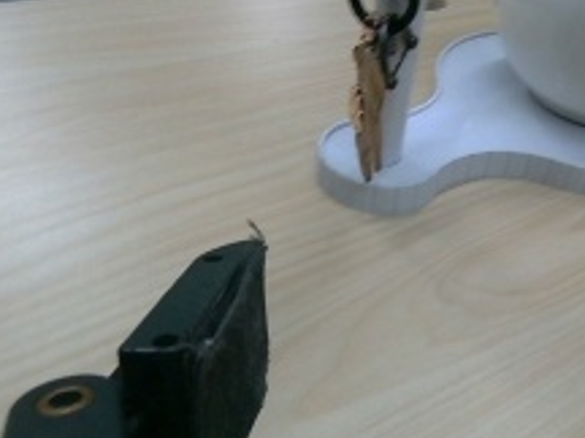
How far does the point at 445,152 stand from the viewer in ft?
0.90

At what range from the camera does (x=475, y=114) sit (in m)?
0.30

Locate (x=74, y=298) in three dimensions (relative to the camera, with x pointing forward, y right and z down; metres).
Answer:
(0.220, -0.076, 0.028)

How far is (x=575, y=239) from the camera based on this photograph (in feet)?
0.82

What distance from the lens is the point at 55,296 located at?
0.723ft

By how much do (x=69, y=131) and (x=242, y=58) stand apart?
115 millimetres

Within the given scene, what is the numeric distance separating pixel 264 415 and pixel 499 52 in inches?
11.00

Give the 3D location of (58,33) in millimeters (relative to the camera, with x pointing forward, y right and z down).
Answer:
(375, -136, -110)

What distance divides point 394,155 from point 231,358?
19.5 centimetres

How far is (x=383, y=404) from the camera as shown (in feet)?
0.61

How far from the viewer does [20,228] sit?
0.809 feet

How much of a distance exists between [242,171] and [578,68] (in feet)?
0.54

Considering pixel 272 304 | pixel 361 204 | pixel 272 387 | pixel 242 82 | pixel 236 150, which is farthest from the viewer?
pixel 242 82

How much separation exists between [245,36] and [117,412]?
352mm

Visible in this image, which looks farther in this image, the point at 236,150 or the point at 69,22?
the point at 69,22

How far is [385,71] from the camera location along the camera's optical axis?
212mm

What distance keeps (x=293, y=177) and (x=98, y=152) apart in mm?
90

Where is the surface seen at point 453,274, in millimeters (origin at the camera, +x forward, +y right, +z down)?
(231, 65, 23)

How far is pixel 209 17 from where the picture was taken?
407 mm

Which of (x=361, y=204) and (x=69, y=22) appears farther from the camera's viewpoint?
(x=69, y=22)

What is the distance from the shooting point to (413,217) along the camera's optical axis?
0.26 m

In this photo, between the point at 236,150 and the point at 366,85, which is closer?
the point at 366,85

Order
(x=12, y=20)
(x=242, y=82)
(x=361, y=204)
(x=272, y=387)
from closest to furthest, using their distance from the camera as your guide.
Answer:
(x=272, y=387) → (x=361, y=204) → (x=242, y=82) → (x=12, y=20)
